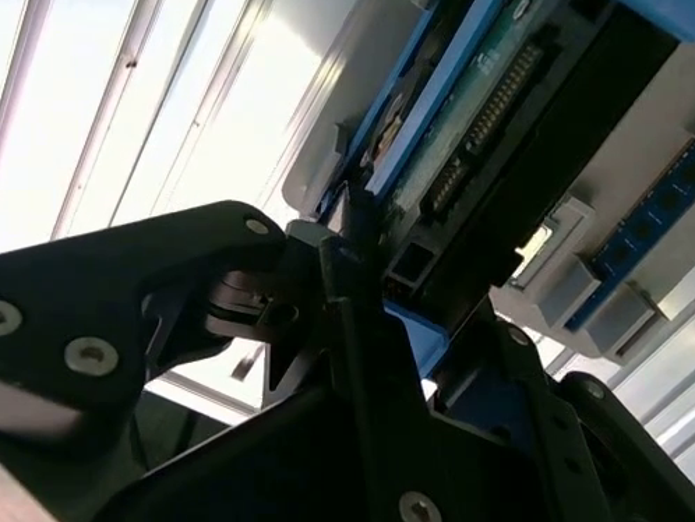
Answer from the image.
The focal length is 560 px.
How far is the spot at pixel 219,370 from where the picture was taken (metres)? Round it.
0.33 m or so.
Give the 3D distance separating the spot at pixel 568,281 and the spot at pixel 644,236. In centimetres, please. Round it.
Straight line: 4 cm.
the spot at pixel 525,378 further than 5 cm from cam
Yes.
